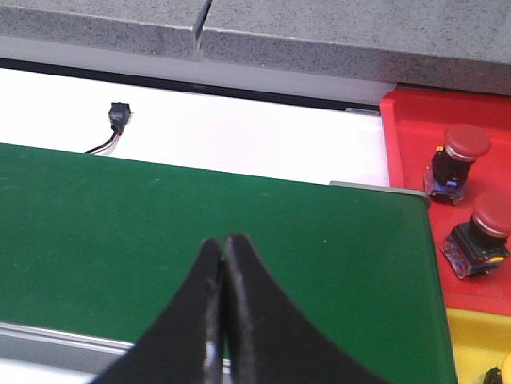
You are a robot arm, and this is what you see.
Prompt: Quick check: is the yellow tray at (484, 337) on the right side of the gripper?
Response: Yes.

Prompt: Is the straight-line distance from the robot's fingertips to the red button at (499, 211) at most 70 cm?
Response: Yes.

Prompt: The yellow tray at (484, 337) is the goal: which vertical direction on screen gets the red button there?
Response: down

